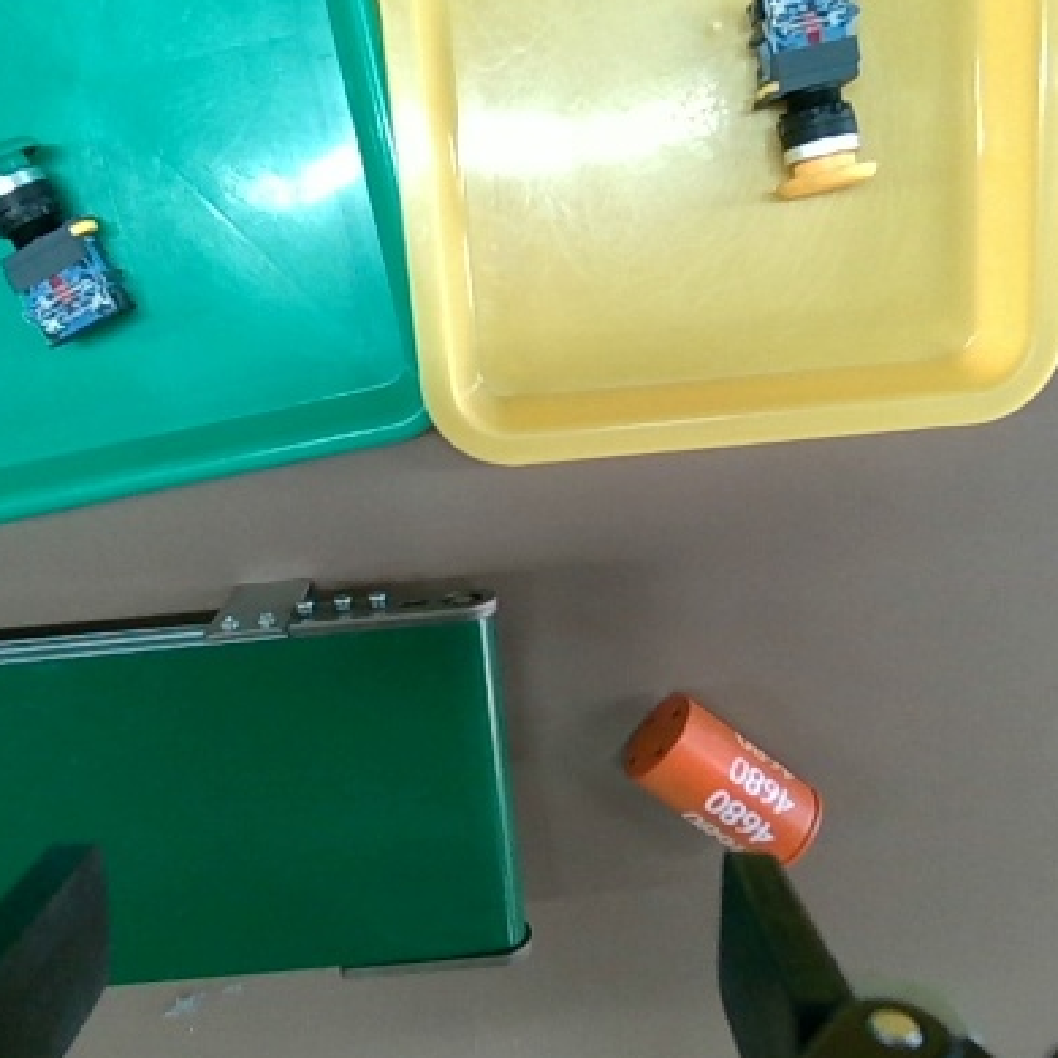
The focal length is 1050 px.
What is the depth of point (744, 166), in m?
0.436
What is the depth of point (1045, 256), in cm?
42.0
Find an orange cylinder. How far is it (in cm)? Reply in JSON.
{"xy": [687, 755], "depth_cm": 45.6}
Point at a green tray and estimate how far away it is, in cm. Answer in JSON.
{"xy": [145, 9], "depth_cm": 42.2}
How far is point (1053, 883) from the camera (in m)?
0.512
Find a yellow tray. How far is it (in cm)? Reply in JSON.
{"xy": [622, 299], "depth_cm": 44.8}
